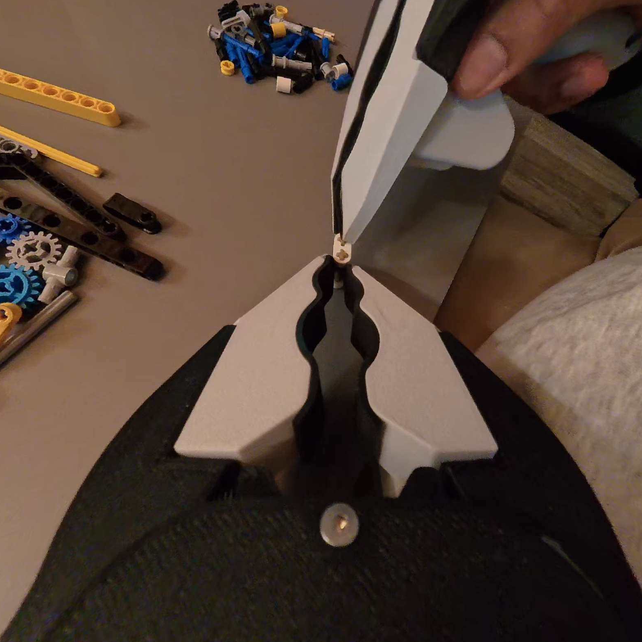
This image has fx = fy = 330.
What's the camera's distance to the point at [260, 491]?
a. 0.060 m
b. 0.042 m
a
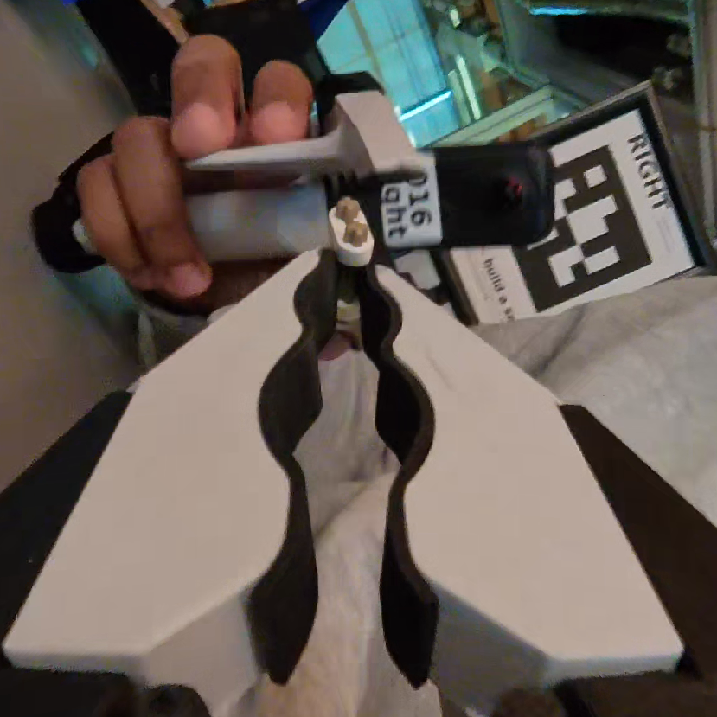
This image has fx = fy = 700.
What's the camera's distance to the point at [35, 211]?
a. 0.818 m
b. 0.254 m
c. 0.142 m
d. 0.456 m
b
